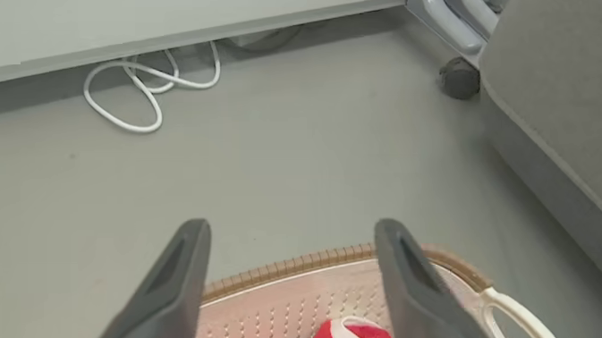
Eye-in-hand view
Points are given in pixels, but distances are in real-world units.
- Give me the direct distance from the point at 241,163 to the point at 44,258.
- 0.250 metres
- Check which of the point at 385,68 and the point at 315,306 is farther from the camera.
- the point at 385,68
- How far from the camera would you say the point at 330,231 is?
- 0.510 metres
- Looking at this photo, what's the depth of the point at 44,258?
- 0.462 metres
